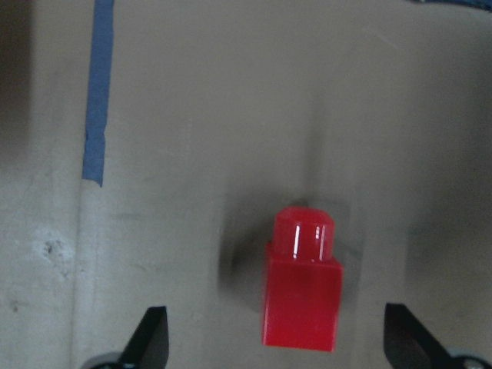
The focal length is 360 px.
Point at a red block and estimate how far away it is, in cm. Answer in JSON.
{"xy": [304, 273], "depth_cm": 14.6}
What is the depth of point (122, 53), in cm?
16.8
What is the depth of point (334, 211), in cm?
17.6
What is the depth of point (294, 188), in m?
0.175
